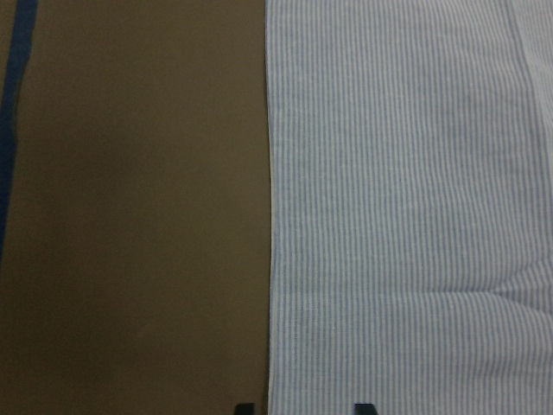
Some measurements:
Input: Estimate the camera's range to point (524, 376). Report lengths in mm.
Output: 175 millimetres, roughly.
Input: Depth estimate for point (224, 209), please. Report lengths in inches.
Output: 7.2 inches from the camera.
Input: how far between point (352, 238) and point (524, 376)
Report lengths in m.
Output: Close to 0.095 metres.
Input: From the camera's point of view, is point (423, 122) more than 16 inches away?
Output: No
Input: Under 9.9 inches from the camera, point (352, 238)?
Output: Yes
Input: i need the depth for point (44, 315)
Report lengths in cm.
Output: Point (44, 315) sits about 16.8 centimetres away.
